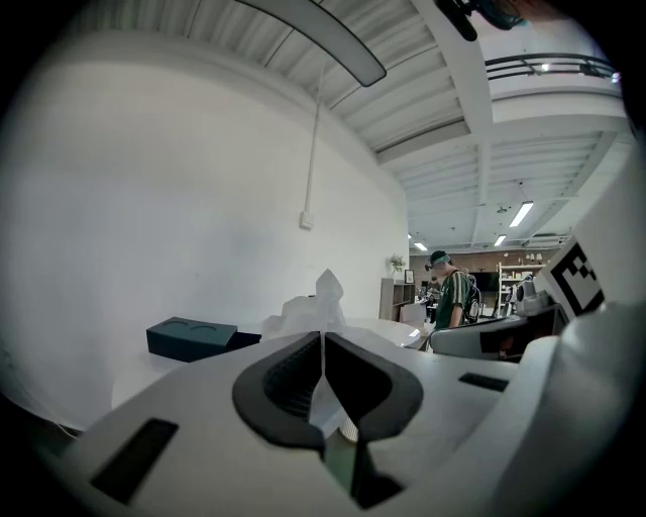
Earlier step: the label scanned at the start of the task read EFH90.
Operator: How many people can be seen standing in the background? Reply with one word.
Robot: One
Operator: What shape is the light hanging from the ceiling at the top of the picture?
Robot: It is a long, narrow strip with a rounded end.
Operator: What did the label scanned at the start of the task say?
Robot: It said EFH90.
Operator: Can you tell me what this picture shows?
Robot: A fisheye view from a gripper with black jaws faces a pale, crumpled object and a dark box-like item near a white wall, with a person in a green striped top in the workspace behind.
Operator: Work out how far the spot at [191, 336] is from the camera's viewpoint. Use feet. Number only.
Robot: 1.0
